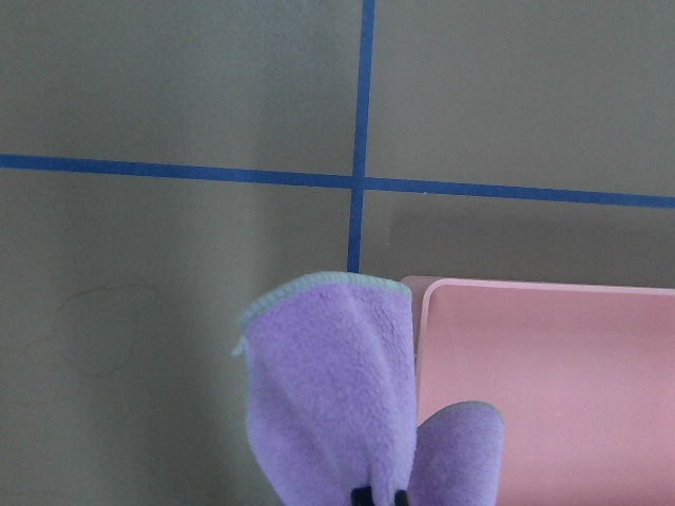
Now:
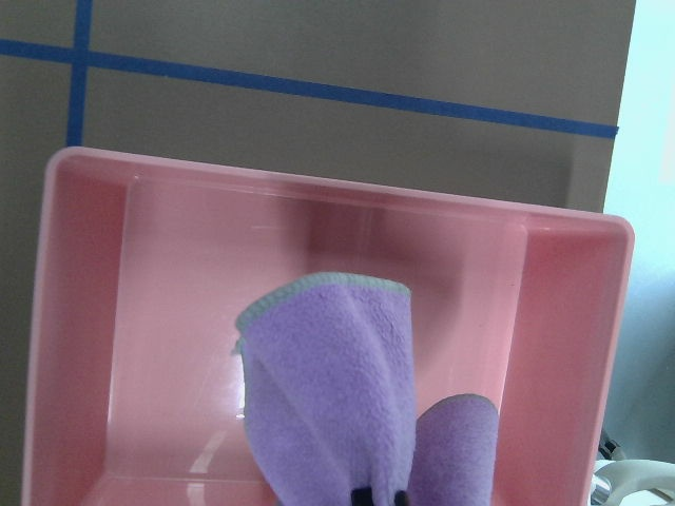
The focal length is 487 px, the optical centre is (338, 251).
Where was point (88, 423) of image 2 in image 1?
hidden
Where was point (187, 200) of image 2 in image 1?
[446, 295]
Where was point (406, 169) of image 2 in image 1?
[618, 253]
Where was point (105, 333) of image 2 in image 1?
hidden
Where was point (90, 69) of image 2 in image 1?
[366, 192]
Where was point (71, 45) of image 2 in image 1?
[350, 173]
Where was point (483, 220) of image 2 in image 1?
out of view
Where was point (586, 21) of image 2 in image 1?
out of view
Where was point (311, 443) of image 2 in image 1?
moved
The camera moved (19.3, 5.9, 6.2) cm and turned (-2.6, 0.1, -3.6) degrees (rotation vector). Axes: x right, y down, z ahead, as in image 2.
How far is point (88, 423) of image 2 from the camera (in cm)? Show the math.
Match in image 1: hidden, so can't triangulate
Depth by eye ≈ 32.0 cm
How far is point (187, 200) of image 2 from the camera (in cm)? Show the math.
Match in image 1: (446, 295)
Lens distortion: small
With the camera's turn undone = (446, 295) rotated by (2.6, -0.1, 3.6) degrees = (442, 279)
Disparity in x = 442 − 187 = 255 px
Pixels from centre = 442 − 338 = 104 px
Depth = (focal length × move right − pixels from centre × move ahead) / disparity = (487 × 19.3 − 104 × 6.2) / 255 = (9399.1 − 644.8) / 255 = 8754.3 / 255 = 34.3 cm
